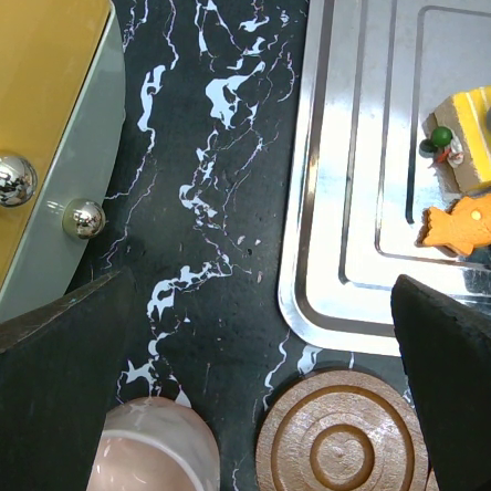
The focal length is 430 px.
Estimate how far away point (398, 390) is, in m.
0.287
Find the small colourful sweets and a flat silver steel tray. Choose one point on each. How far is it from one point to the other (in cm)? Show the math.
Small colourful sweets: pixel (466, 225), depth: about 29.0 cm
Flat silver steel tray: pixel (363, 127), depth: about 31.2 cm
Offset in the image plane: about 9.5 cm
Depth offset = 31.2 - 29.0 = 2.2 cm
Distance = sqrt(offset in the image plane^2 + depth offset^2) = sqrt(9.5^2 + 2.2^2) = 9.8 cm
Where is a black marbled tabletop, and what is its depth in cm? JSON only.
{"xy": [219, 160], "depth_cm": 30.8}
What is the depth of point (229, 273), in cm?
29.5
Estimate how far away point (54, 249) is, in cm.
23.1
